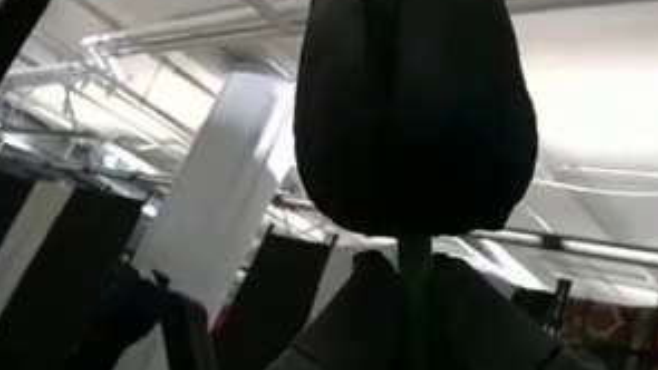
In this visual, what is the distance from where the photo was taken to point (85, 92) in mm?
5276

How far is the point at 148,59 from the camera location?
4897mm

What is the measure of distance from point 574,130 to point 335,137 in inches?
152.93

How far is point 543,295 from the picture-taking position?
218.8 centimetres

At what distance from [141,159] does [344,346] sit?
5.663 meters

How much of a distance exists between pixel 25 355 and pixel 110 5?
7.131ft

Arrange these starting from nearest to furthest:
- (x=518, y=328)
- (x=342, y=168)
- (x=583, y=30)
(x=518, y=328), (x=342, y=168), (x=583, y=30)

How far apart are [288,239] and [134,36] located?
208.8 cm

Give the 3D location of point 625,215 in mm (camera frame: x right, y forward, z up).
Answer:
(1743, 4221, -177)

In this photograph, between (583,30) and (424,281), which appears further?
(583,30)

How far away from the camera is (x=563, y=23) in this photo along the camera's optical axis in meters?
3.071

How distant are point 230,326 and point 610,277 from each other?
6.187 ft

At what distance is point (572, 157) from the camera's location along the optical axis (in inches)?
156.61

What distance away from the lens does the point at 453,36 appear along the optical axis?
99mm

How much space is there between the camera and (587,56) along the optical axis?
3199mm

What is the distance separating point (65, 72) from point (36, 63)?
0.879 ft

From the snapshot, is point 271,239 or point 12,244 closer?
point 271,239

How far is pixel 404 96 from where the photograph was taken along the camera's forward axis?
96 mm

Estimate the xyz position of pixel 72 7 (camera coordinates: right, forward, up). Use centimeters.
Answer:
(-168.0, 470.9, 116.2)

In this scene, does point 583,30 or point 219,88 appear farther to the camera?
point 219,88

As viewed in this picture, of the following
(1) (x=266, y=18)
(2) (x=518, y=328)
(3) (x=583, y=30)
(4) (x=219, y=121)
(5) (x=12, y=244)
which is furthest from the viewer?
(5) (x=12, y=244)

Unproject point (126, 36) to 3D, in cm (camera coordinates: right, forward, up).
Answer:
(-129.2, 458.7, 94.5)

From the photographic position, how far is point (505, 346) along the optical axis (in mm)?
75
